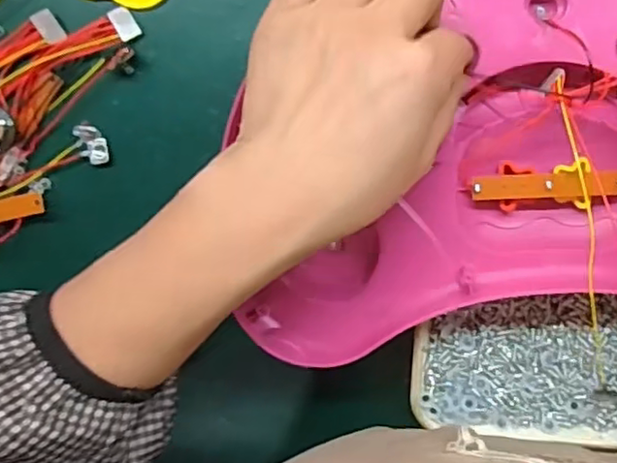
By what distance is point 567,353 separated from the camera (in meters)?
0.342

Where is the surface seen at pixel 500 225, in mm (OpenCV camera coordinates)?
(105, -3, 329)

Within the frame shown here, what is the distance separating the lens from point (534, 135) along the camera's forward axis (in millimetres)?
326

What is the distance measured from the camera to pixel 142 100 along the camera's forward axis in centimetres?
37.8

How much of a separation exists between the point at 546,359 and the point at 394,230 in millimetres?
117

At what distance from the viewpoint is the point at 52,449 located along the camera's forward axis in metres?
0.263

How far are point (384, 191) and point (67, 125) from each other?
0.215 m

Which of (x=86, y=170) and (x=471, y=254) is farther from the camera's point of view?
(x=86, y=170)

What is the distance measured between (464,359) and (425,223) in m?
0.085

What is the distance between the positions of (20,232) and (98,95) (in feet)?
0.307

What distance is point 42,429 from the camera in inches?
10.13

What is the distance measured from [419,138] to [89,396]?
166 mm

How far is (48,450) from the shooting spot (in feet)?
0.863

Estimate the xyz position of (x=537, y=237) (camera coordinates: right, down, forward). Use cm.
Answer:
(12.5, 0.3, 32.6)

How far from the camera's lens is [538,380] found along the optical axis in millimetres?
347

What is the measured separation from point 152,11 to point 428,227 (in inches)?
7.70

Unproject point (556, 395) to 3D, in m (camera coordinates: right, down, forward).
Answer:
(0.144, 0.095, 0.346)

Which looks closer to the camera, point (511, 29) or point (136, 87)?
point (511, 29)

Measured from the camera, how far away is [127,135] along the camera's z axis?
15.06 inches

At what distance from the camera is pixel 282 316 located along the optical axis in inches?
13.65
